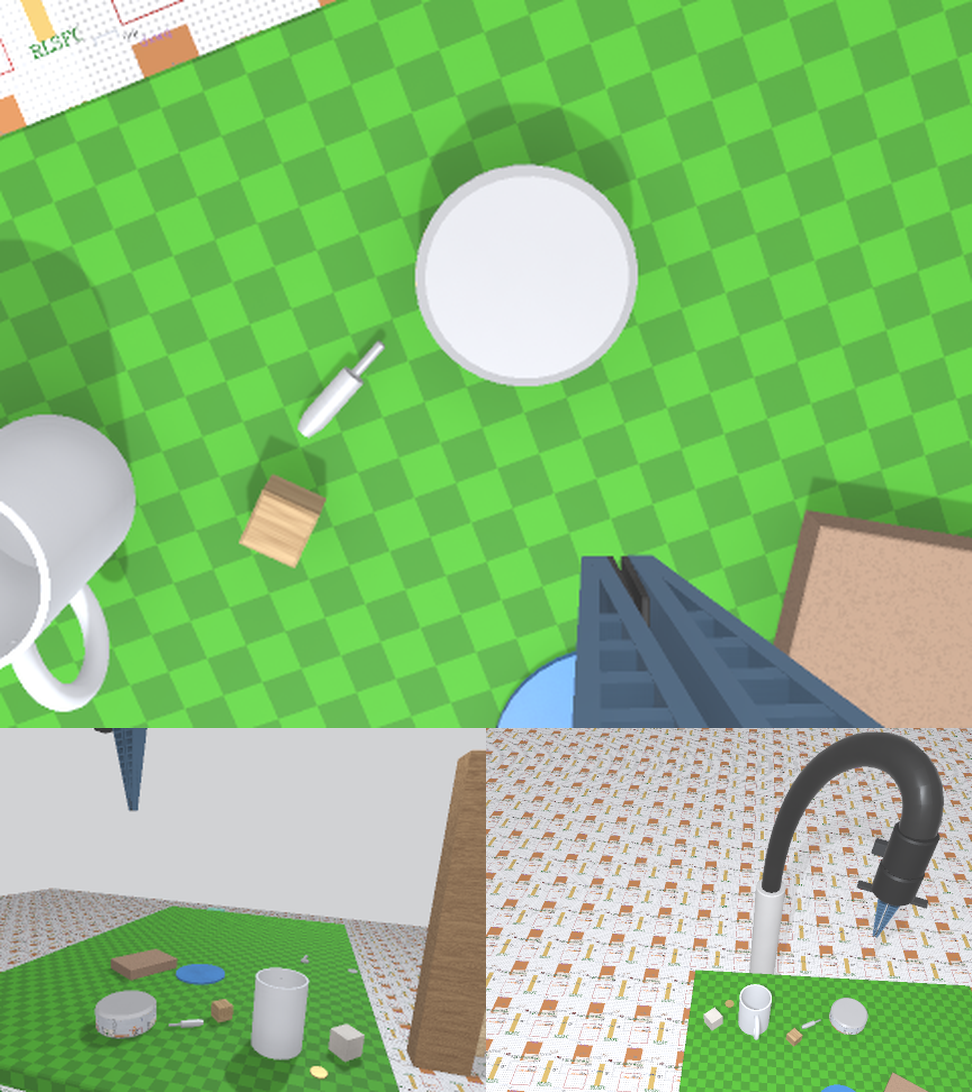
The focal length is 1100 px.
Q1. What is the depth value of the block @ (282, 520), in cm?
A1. 44.3 cm

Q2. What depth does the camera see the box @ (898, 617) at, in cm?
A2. 45.8 cm

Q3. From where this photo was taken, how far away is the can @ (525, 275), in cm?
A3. 41.6 cm

